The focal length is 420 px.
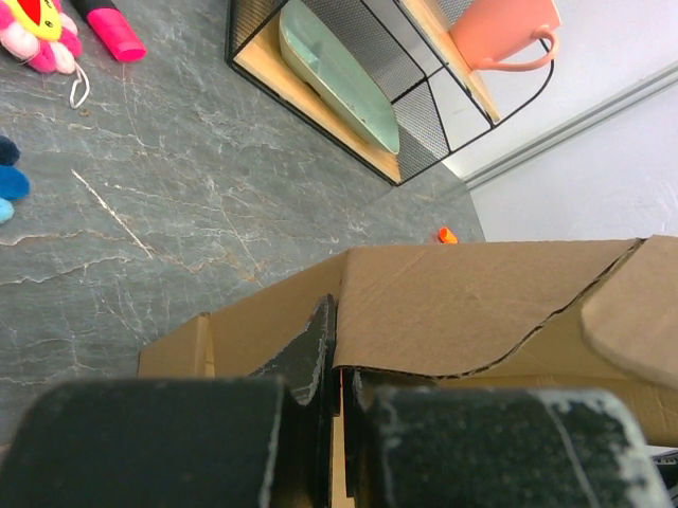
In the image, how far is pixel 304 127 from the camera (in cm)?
47.6

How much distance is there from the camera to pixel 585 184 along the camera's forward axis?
816 millimetres

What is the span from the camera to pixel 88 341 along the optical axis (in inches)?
8.33

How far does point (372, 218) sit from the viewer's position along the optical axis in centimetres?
51.3

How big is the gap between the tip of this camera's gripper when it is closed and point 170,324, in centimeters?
14.7

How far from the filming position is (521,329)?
0.339 feet

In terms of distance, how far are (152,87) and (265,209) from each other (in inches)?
5.04

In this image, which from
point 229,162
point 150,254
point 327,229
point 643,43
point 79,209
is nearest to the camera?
point 79,209

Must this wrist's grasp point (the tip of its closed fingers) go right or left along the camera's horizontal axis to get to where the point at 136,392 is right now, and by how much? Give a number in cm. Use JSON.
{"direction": "left", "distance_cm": 1.6}

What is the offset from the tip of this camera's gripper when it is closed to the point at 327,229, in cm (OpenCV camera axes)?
(-1.6, -4.5, 27.8)

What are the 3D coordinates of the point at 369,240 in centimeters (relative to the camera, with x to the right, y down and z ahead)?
(2.8, -1.6, 48.4)

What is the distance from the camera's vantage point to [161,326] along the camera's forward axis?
0.805ft

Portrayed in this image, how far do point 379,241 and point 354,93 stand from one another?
0.709 feet

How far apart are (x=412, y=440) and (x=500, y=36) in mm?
535

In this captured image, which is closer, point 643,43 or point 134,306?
point 134,306

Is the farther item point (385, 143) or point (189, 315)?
point (385, 143)

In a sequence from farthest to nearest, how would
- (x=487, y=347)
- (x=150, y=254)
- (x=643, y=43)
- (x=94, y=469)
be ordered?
(x=643, y=43) → (x=150, y=254) → (x=487, y=347) → (x=94, y=469)

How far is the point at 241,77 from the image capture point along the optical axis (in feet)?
1.37

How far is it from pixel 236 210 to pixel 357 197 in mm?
201

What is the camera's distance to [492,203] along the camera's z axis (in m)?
0.93

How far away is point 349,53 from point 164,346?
0.49m

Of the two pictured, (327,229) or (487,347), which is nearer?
(487,347)

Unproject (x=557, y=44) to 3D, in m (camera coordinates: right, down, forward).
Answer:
(0.234, -0.232, 0.452)

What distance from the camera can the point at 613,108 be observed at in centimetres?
80.2

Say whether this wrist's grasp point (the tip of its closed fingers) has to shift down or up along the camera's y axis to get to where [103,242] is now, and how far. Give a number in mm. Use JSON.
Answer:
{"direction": "up", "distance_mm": 26}

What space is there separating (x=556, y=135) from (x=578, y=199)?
0.484 ft

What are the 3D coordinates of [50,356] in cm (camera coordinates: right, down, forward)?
(-14.1, 4.8, 19.6)
